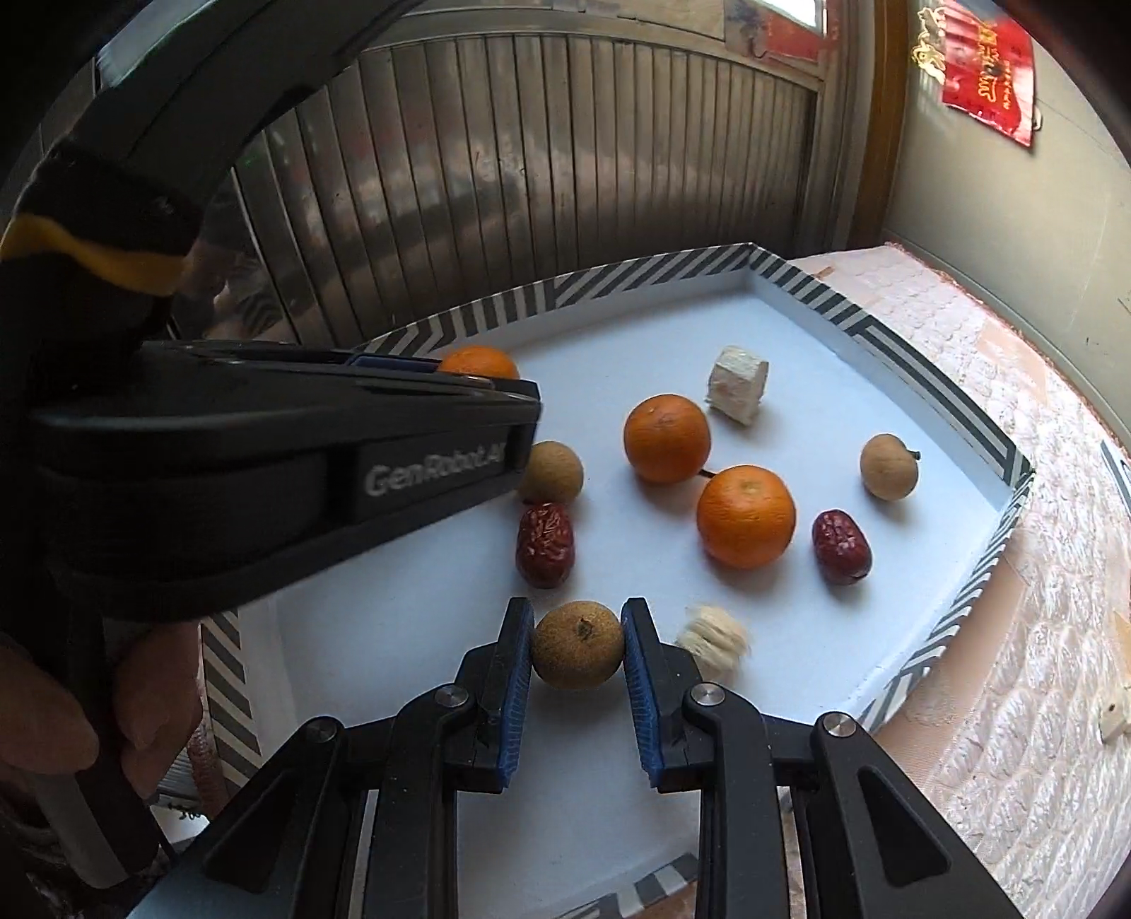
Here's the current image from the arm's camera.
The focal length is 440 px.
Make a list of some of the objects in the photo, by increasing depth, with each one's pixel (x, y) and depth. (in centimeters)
beige dried food piece: [577, 645], 10.3 cm
beige dried food piece: [717, 642], 11.0 cm
dried red date: [843, 553], 12.3 cm
white tray: [907, 495], 15.3 cm
white cube: [738, 378], 16.2 cm

